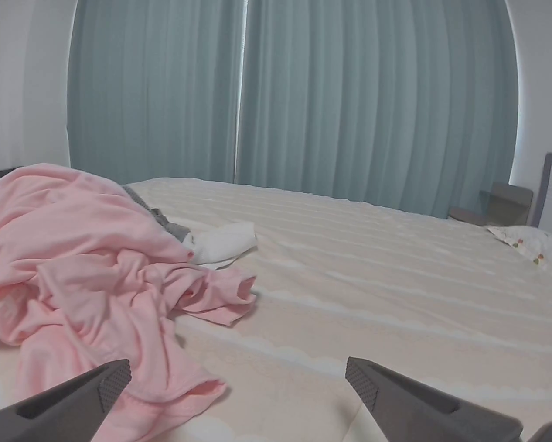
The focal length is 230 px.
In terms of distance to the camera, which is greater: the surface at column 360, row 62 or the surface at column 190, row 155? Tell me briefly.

Farther: the surface at column 190, row 155

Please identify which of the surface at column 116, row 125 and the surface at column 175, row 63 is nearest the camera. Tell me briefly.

The surface at column 175, row 63 is nearer.

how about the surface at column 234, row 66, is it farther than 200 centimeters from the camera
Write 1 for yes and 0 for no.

0

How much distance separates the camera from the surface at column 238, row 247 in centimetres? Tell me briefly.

It's roughly 31.1 centimeters from the lens.

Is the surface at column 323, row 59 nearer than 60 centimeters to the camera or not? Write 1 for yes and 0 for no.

0

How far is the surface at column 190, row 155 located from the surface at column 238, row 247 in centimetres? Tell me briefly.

That's roughly 123.1 centimeters.

